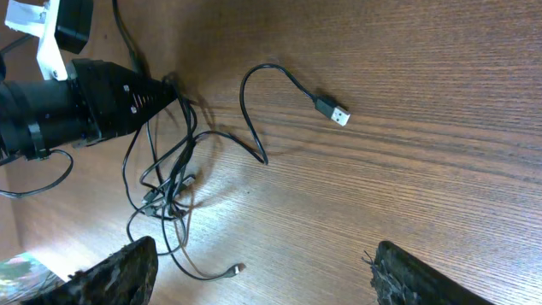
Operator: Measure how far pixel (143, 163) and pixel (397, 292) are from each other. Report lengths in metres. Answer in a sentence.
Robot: The 3D distance between pixel (143, 163) and pixel (397, 292) comes to 0.381 metres.
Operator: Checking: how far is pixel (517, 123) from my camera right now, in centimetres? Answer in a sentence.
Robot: From the viewpoint of this photo, pixel (517, 123) is 17.3 centimetres away.
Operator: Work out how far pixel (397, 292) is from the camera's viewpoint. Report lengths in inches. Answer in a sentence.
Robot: Seen from the camera, pixel (397, 292) lies at a depth of 3.1 inches.
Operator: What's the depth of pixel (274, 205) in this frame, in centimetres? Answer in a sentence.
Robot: Pixel (274, 205) appears at a camera distance of 28.1 centimetres.
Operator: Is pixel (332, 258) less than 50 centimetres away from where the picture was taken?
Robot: Yes
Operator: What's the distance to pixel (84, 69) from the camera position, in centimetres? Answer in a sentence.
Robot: Pixel (84, 69) is at a depth of 22.2 centimetres.
